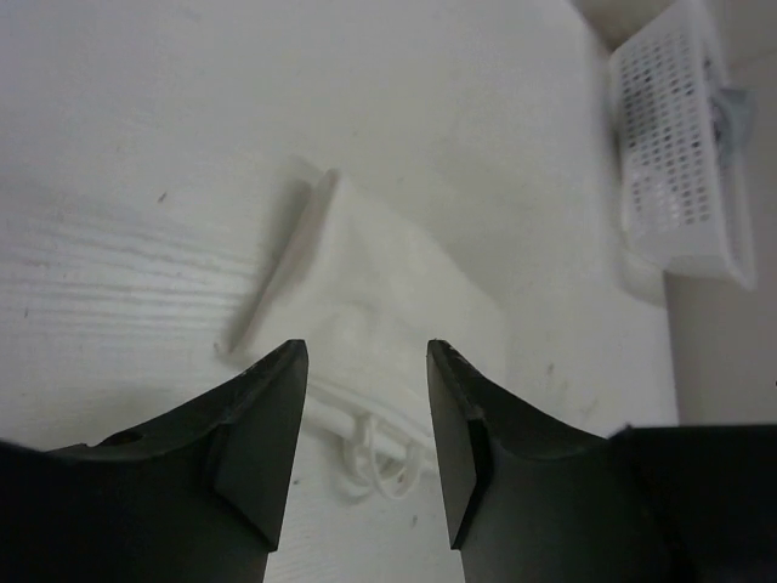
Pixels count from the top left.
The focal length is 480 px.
The forward offset of the white fabric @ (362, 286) from the gripper's fingertips along the tool axis is 7 cm.
